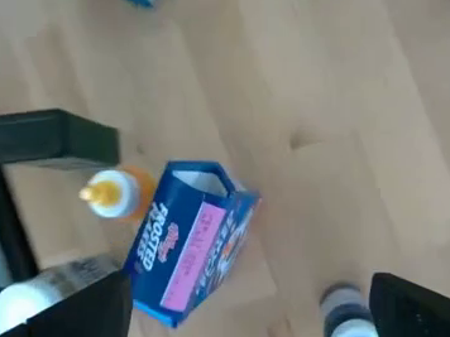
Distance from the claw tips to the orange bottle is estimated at 14.3 cm.
